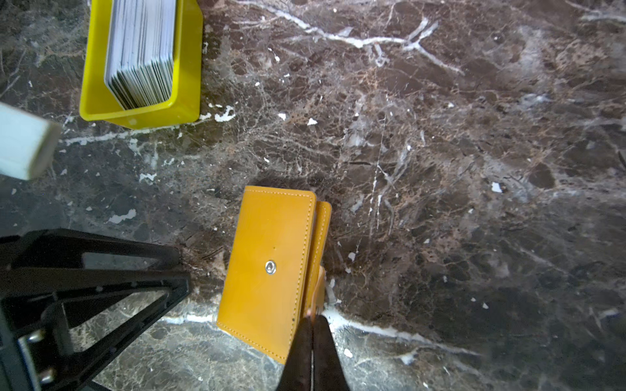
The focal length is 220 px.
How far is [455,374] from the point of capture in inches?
5.92

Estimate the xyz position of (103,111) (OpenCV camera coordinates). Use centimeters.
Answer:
(-18.6, -7.7, 19.6)

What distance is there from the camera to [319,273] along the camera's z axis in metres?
0.147

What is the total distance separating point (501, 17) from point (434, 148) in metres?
0.114

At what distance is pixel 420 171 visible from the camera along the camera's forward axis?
172 mm

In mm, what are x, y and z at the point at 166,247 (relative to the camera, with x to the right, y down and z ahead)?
(-124, 35, 188)

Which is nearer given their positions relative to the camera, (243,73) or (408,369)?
(408,369)

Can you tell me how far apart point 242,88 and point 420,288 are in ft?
0.731

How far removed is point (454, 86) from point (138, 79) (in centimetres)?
26.2

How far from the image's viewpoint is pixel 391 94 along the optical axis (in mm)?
184

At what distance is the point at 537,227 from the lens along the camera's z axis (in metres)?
0.153

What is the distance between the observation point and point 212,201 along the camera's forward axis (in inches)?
7.88

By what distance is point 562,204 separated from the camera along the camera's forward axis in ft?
0.500

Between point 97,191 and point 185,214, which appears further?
point 97,191

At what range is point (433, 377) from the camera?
0.153 metres

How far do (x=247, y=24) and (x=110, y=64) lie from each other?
12.4 centimetres

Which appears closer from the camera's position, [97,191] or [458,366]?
[458,366]
